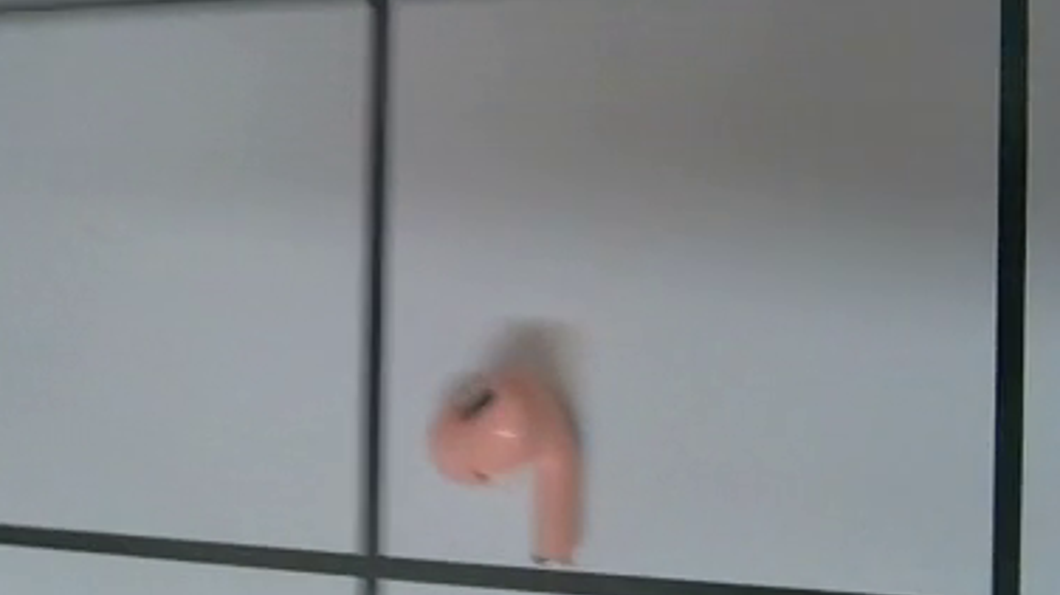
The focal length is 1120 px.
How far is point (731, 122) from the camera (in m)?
0.177
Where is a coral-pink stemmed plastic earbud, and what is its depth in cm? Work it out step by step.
Location: (511, 424)
Edge pixels: (458, 395), (579, 506)
Apparent span = sqrt((579 - 458)^2 + (506 - 395)^2) = 164 px
True span: about 2.7 cm
Distance from the camera = focal length * true span / apparent span = 1120 * 2.7 / 164 = 18.4 cm
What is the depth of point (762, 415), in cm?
17.5
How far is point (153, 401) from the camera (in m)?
0.203
